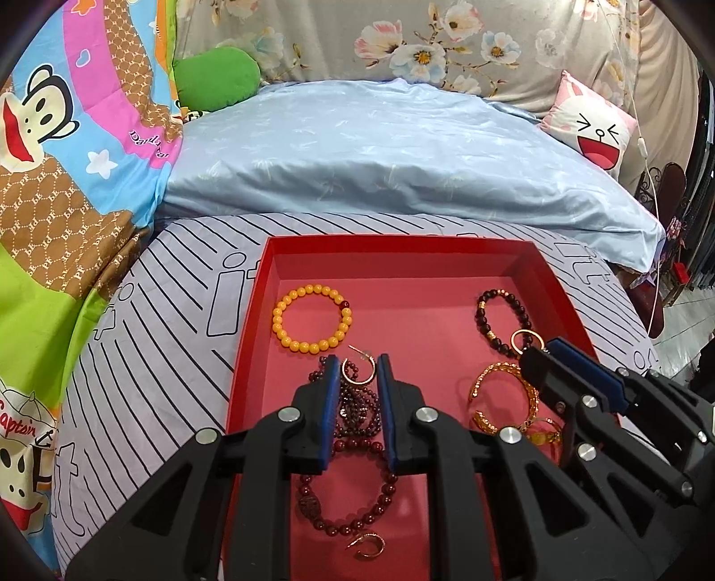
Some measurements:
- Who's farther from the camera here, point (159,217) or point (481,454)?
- point (159,217)
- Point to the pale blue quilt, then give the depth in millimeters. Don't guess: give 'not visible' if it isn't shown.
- (402,157), 365 millimetres
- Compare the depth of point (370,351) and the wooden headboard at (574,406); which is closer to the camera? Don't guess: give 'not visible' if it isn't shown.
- not visible
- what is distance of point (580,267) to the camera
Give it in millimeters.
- ~275 millimetres
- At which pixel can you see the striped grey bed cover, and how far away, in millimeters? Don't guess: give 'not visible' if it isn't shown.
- (170,322), 210 millimetres
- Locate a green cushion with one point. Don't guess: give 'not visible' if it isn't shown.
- (217,78)
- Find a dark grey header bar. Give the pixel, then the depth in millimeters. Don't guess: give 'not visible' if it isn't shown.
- not visible
